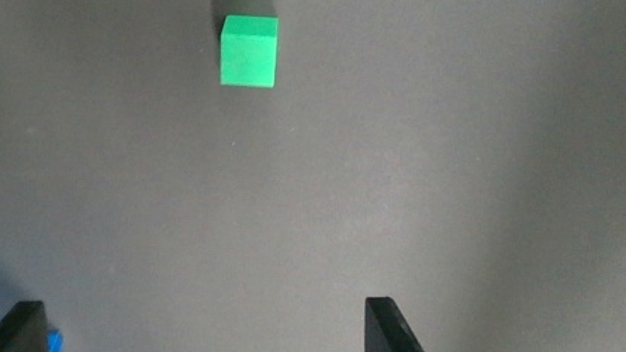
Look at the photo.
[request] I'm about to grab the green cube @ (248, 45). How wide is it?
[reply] about 35mm
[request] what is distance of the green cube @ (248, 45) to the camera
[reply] about 344mm
